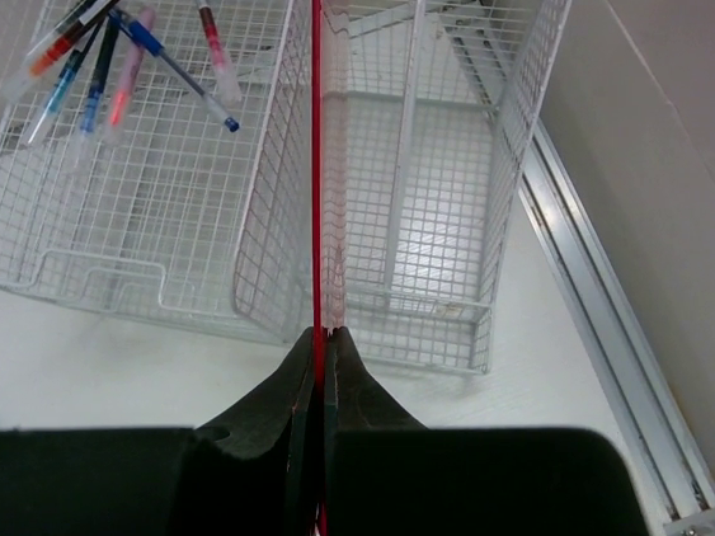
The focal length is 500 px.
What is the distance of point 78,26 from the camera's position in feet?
1.20

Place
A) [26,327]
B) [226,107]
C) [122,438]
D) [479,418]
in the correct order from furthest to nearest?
[26,327]
[479,418]
[226,107]
[122,438]

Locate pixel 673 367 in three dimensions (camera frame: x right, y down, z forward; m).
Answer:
(0.318, 0.100, 0.505)

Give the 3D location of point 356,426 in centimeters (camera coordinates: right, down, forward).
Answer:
(0.0, 2.4, 7.7)

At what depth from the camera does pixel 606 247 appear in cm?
55.5

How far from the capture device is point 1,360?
1.758 feet

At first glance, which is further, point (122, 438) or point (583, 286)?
point (583, 286)

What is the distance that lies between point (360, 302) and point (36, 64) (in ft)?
1.13

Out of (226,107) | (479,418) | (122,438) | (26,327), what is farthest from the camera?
(26,327)

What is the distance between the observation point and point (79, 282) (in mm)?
551

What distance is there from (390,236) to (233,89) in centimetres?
23.6

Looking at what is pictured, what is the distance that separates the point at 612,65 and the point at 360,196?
0.880 feet

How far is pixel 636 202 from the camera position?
1.571ft

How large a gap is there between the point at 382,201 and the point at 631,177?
0.24 metres

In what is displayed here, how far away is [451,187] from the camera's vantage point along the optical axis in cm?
55.6

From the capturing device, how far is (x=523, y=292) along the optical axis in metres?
0.53

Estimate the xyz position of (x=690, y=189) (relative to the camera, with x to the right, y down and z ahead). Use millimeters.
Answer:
(268, -63, 406)

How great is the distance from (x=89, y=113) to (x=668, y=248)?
0.49 metres

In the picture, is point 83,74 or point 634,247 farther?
point 634,247

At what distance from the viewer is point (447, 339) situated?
51.5cm

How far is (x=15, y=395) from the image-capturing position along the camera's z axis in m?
0.53

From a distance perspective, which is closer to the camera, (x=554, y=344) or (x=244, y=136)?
(x=554, y=344)

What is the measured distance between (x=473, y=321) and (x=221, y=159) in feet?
1.10
